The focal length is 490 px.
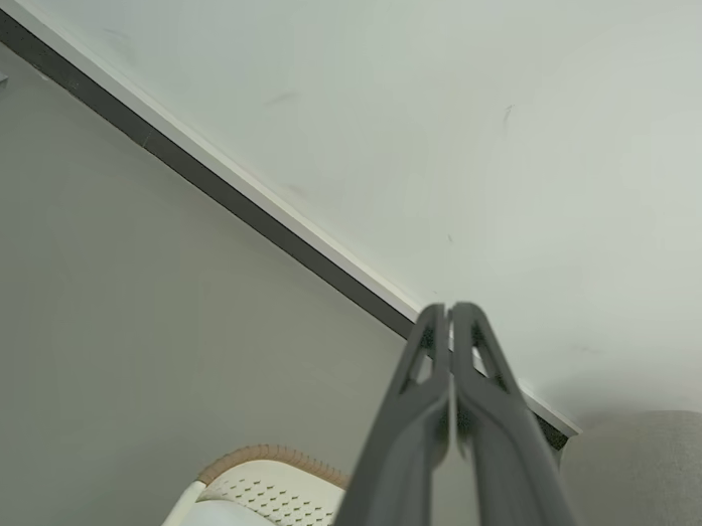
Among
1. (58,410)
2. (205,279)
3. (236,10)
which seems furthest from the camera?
(205,279)

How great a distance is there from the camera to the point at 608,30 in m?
0.469

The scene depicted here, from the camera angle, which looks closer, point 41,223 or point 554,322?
point 41,223

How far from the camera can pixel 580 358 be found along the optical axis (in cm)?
73.3

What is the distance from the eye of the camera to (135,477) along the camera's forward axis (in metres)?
0.491

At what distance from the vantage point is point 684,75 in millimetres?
468

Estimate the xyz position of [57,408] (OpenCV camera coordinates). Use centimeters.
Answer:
(-26.5, 13.5, 49.0)

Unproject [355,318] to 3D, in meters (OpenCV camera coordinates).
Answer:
(0.008, 0.086, 0.772)

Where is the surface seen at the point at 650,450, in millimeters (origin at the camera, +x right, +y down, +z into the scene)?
(386, 245, 575)

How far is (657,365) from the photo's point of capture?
2.291 ft

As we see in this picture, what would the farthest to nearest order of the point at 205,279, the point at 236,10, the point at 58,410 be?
the point at 205,279
the point at 236,10
the point at 58,410

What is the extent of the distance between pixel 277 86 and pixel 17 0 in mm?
312

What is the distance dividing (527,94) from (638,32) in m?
0.125

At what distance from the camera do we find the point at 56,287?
0.553 meters

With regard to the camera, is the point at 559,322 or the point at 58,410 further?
the point at 559,322

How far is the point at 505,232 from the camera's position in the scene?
64.0 centimetres

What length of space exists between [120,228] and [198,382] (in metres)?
0.208

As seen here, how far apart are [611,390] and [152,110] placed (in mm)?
795

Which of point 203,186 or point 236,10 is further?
point 203,186

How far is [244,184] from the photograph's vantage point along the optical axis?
0.702 m

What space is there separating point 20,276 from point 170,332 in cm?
14.9

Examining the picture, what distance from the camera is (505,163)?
1.917 ft

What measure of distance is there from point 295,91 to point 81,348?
0.361 meters
